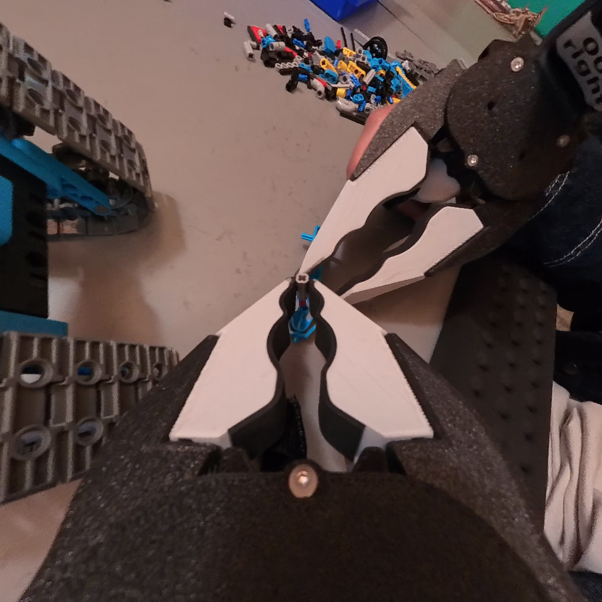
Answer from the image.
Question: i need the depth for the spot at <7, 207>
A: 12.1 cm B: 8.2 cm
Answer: B: 8.2 cm

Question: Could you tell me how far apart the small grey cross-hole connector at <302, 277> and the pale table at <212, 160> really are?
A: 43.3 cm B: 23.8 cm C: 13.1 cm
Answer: C: 13.1 cm

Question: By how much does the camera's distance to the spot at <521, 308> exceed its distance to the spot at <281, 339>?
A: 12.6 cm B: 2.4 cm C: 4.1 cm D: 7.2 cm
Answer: A: 12.6 cm

